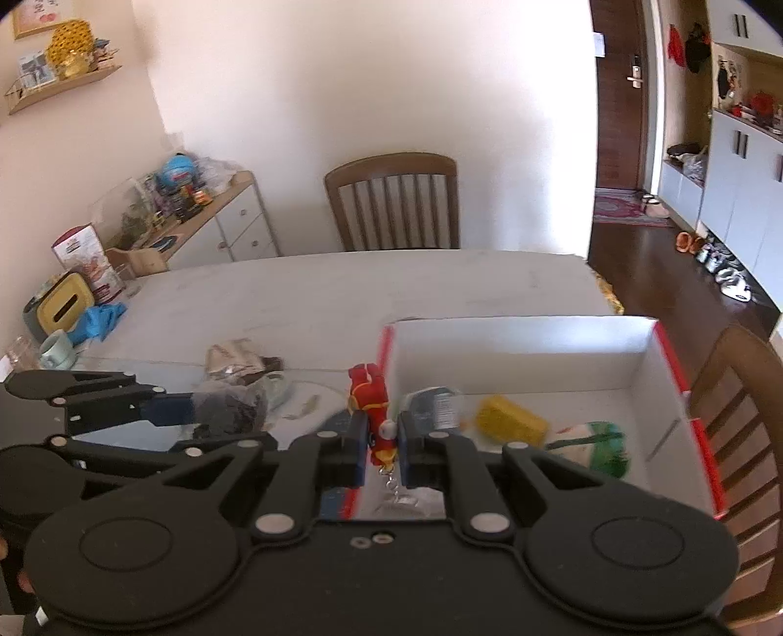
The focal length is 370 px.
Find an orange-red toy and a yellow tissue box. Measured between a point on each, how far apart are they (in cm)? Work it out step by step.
Orange-red toy: at (368, 385), depth ≈ 14.9 cm
Yellow tissue box: at (501, 420), depth ≈ 33.2 cm
Difference in the image plane ≈ 13.5 cm
Depth difference = 33.2 - 14.9 = 18.3 cm
Total distance = √(difference in the image plane² + depth difference²) = √(13.5² + 18.3²) = 22.7 cm
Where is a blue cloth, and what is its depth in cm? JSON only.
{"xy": [99, 321], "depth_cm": 66.1}
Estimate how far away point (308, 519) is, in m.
0.06
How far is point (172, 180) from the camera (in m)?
1.13
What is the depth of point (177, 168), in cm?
113.7
